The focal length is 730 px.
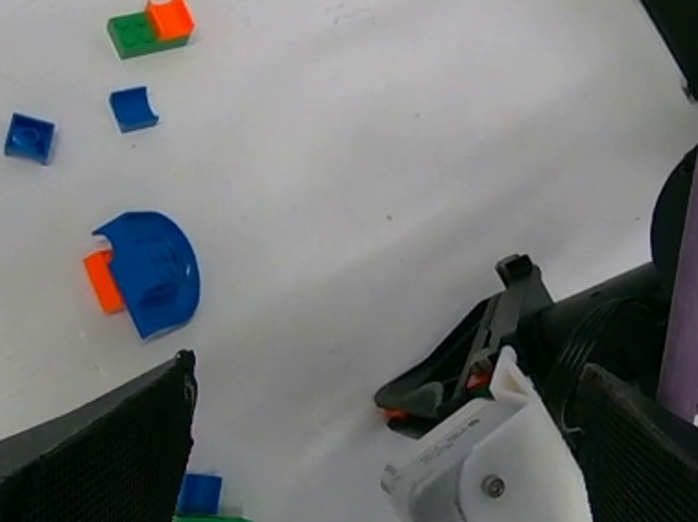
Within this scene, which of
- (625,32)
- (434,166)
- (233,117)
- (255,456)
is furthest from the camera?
(625,32)

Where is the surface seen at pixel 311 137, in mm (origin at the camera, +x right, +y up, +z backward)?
(-18, 62, -369)

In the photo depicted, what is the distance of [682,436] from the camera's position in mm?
98

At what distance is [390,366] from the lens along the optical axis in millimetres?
359

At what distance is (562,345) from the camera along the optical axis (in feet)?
0.796

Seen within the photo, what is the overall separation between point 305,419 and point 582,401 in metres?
0.211

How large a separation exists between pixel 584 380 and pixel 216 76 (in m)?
0.267

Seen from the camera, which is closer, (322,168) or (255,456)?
(255,456)

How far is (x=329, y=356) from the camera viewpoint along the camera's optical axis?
0.347 m

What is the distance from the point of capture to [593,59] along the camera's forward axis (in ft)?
1.553

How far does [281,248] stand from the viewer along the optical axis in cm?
34.9

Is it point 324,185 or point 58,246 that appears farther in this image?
point 324,185

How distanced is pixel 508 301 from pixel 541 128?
0.203m

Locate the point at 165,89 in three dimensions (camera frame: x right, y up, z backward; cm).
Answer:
(-8.4, 7.9, -34.3)

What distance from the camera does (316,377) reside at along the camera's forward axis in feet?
1.121

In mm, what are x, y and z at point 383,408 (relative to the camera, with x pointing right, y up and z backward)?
(17, -71, -346)

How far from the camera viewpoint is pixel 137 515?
0.121 m

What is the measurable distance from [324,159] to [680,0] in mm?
294

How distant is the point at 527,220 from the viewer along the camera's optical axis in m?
0.418

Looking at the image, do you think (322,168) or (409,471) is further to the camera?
(322,168)

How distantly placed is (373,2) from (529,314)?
0.742 ft

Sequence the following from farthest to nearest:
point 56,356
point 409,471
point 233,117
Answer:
point 233,117, point 56,356, point 409,471

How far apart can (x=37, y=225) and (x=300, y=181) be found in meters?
0.119
